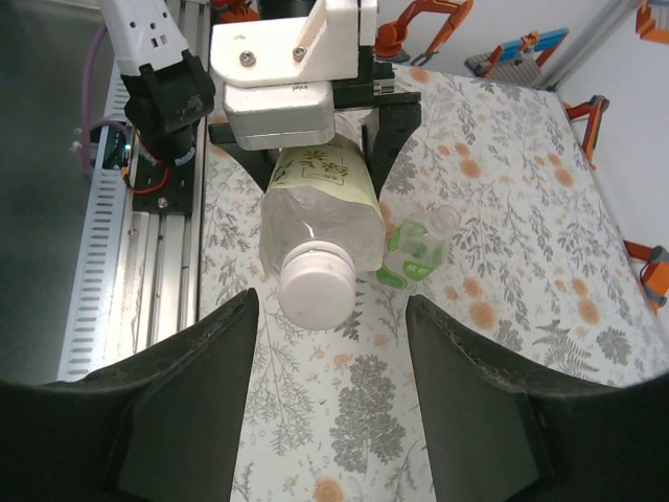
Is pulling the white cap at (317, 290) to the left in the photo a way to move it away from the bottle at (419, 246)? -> Yes
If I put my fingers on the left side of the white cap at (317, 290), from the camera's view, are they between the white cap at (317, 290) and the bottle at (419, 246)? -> No
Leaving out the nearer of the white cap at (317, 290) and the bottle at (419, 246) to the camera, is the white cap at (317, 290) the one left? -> No
